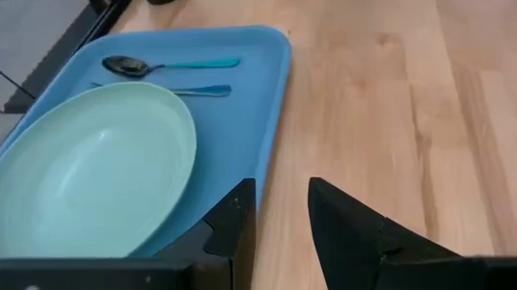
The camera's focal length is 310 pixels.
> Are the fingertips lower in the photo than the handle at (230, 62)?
Yes.
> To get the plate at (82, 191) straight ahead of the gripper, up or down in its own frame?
You'd move down.
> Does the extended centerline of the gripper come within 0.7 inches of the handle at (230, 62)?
No
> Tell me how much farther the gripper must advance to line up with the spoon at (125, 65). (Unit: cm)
Still 38.4 centimeters.
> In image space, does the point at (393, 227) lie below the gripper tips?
Yes.
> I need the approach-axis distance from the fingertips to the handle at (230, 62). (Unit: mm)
The handle at (230, 62): 354 millimeters.
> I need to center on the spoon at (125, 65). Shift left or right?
Left, that's it.
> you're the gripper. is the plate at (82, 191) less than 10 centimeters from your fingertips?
No
